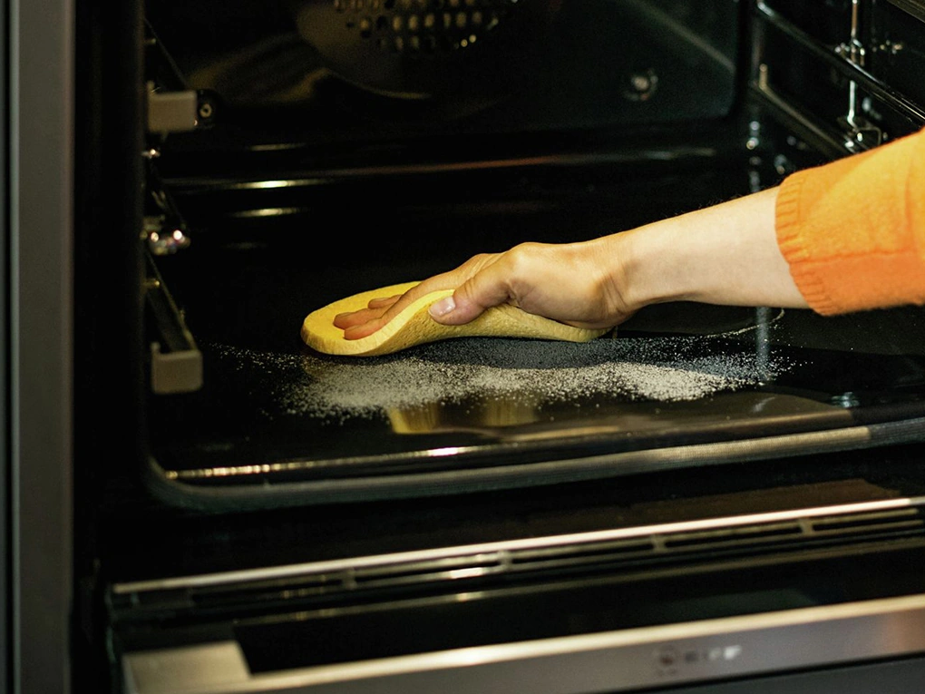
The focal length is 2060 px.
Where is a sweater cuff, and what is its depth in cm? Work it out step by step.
Position in the image: (795, 245)
Opposite edges: (783, 180), (818, 313)
Size in pixels = sqrt((818 - 783)^2 + (313 - 180)^2) = 138 px
Actual size: about 7.2 cm
Distance = focal length * actual size / size in pixels = 2060 * 7.2 / 138 = 107.5 cm
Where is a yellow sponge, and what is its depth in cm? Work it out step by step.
Position in the image: (425, 327)
Opposite edges: (302, 327), (606, 331)
Size in pixels = sqrt((606 - 302)^2 + (331 - 327)^2) = 304 px
Actual size: about 18.0 cm
Distance = focal length * actual size / size in pixels = 2060 * 18.0 / 304 = 122.0 cm
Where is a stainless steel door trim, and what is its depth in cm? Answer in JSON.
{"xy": [571, 541], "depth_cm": 105.7}
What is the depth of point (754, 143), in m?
1.516
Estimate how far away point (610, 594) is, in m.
1.062
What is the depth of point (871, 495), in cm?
110.4
